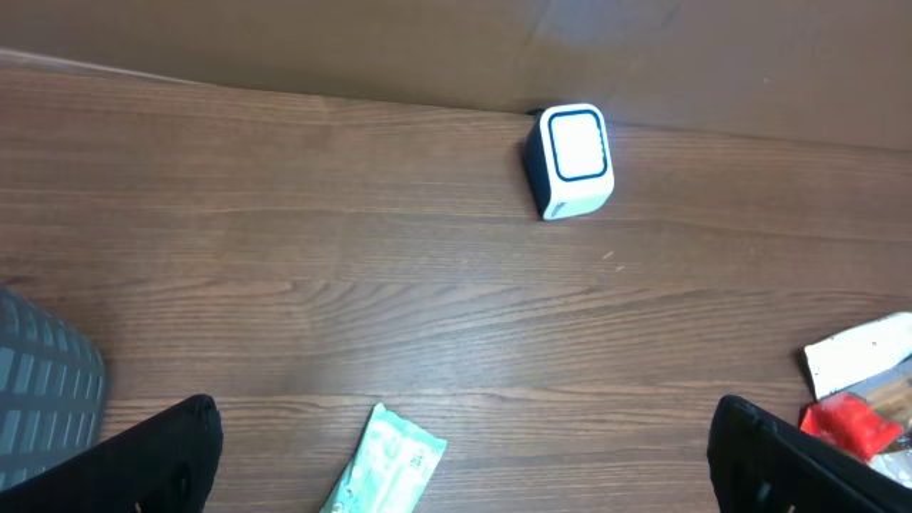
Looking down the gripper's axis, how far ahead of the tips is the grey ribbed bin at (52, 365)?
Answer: Approximately 7.8 inches.
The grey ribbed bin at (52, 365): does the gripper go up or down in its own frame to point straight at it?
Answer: It's down in the gripper's frame.
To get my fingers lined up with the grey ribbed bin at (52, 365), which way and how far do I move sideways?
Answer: Estimate: 11.9 inches to the left.
